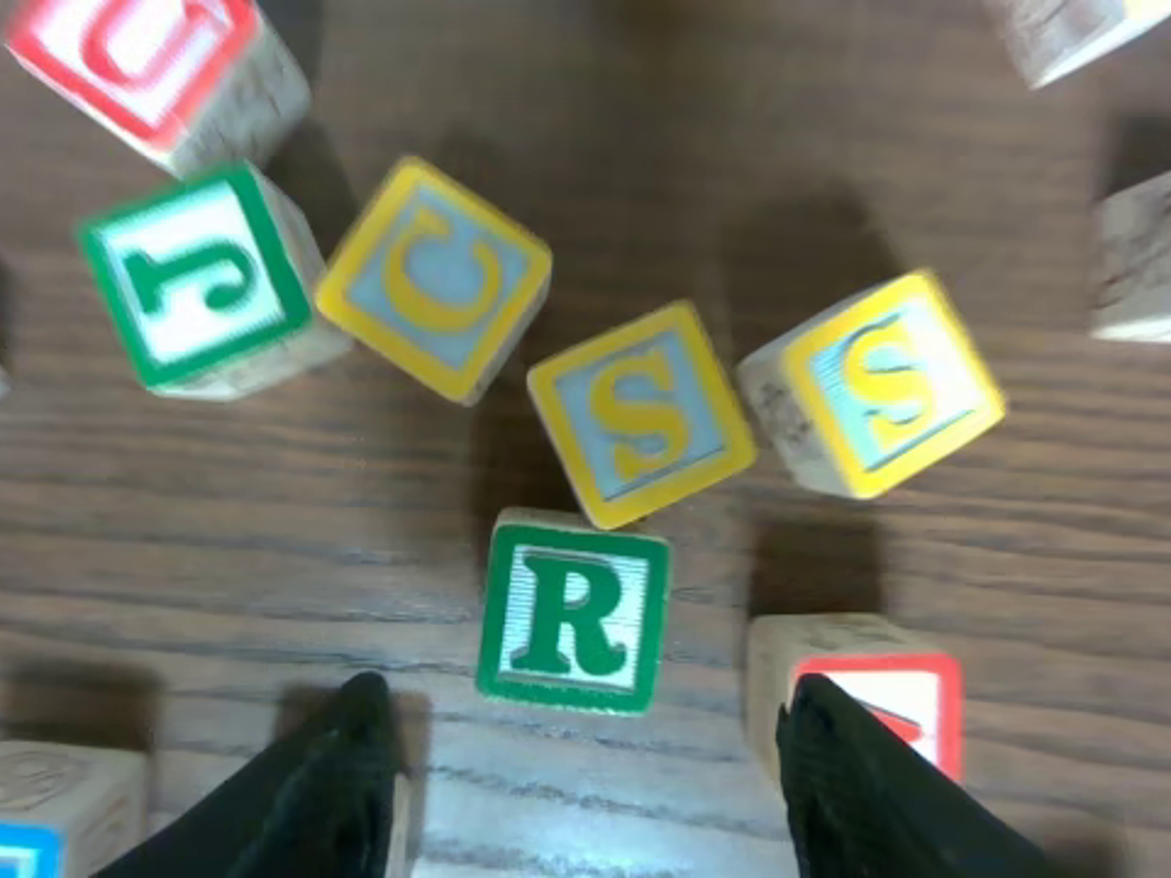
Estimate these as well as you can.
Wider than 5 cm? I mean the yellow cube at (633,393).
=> No.
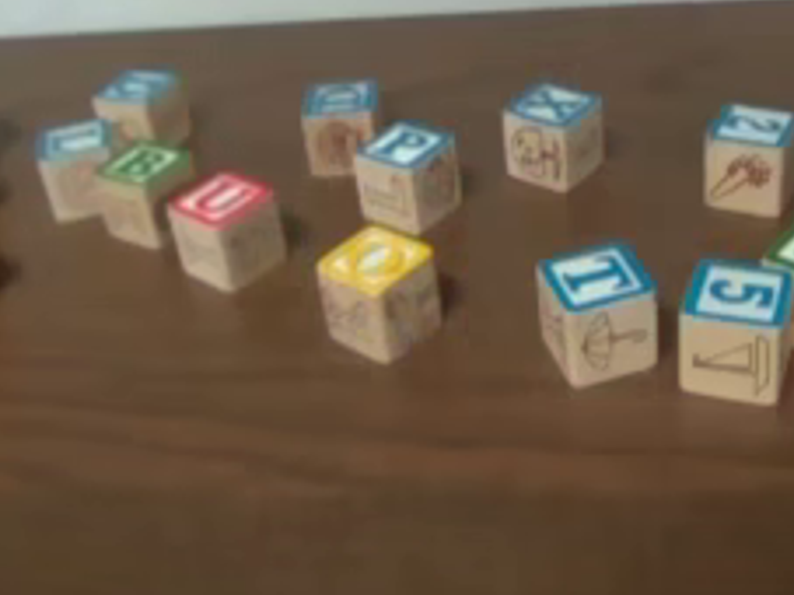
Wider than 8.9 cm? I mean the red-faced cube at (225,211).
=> No.
